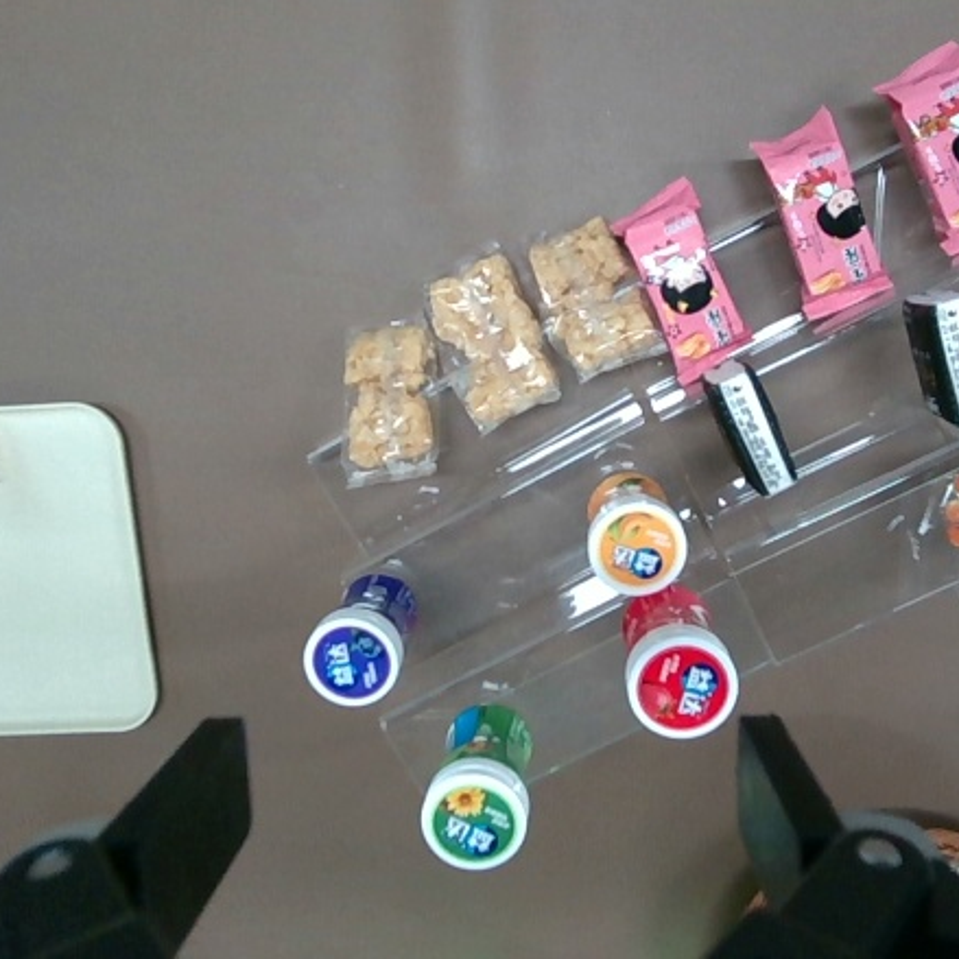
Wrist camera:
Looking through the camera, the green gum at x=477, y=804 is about forty-three centimetres away.
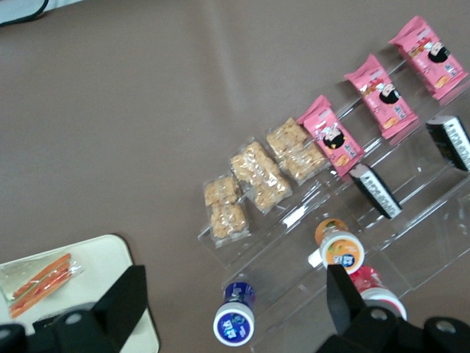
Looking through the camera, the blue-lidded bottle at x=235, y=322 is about forty-one centimetres away.
